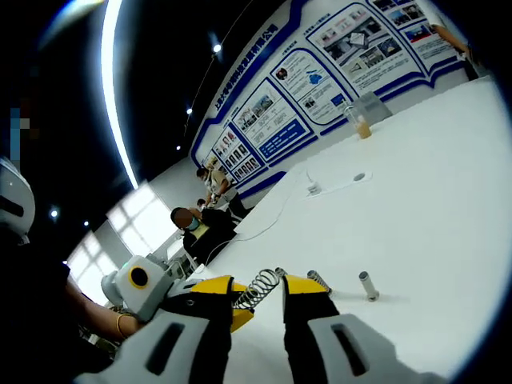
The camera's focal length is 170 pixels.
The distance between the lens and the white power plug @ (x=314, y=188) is 554 mm.
